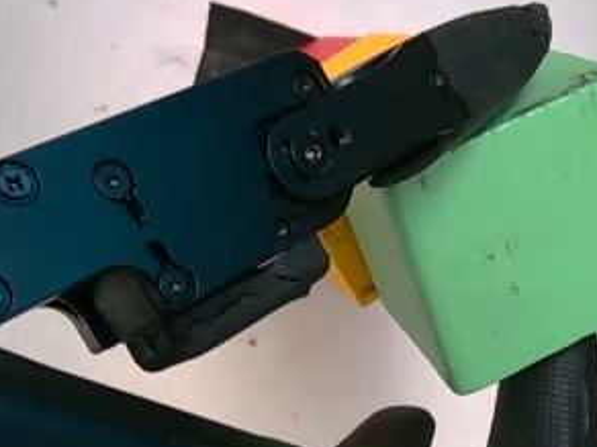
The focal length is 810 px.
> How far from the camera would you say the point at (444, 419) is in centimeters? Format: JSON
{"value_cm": 33.7}
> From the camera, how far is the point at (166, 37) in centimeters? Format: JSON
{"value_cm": 27.0}
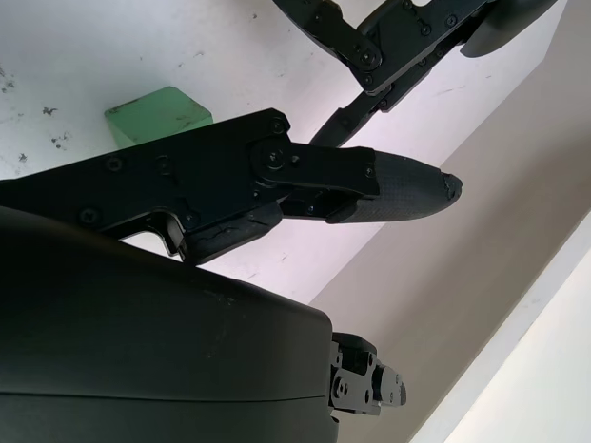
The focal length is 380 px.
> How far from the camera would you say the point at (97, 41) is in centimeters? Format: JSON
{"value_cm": 20.3}
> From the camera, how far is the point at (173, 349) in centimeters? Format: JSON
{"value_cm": 6.2}
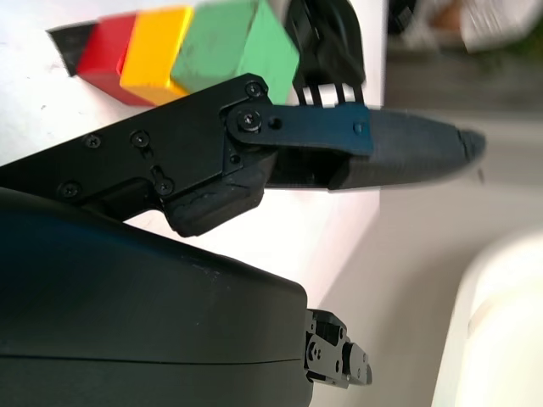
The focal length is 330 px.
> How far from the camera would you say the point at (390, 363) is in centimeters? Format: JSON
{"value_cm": 88.1}
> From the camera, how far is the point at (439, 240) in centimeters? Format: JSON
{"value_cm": 109.5}
